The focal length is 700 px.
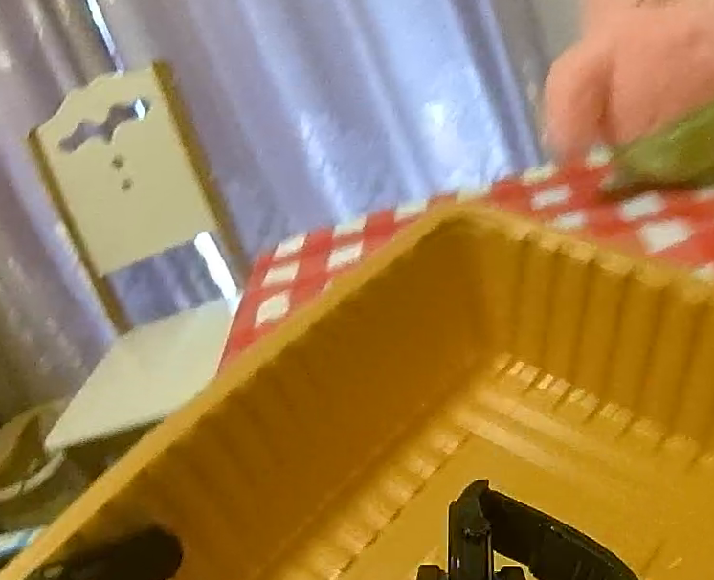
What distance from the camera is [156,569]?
221 mm

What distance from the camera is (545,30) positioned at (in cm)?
119.1

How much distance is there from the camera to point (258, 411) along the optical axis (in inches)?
10.15

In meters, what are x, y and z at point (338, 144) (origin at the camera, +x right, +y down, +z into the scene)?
(-0.044, -0.303, 1.467)

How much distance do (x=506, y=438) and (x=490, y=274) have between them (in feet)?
0.238

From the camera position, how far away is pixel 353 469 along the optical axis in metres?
0.287

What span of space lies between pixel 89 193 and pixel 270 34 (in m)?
0.496

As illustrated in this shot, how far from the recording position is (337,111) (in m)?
1.439

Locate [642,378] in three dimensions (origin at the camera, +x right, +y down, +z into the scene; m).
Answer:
(0.115, 0.034, 0.272)

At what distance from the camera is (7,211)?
1.553 meters

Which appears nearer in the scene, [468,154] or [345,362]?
[345,362]

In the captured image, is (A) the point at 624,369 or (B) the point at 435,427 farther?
(B) the point at 435,427

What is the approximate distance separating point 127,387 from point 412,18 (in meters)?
0.902

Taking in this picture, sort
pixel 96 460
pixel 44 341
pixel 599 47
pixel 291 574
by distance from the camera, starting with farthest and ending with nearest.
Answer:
1. pixel 44 341
2. pixel 96 460
3. pixel 599 47
4. pixel 291 574

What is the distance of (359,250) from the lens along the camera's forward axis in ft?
1.832

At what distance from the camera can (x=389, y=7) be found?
1336 mm

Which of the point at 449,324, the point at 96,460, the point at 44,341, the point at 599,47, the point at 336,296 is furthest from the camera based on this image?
the point at 44,341

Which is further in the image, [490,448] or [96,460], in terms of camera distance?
[96,460]

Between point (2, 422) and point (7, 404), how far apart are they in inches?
2.89

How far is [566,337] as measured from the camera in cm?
29.4

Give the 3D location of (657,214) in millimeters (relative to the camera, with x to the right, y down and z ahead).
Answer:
(199, -56, 452)

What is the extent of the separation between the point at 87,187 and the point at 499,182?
1.115 meters

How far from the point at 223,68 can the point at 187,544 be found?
1.298 metres
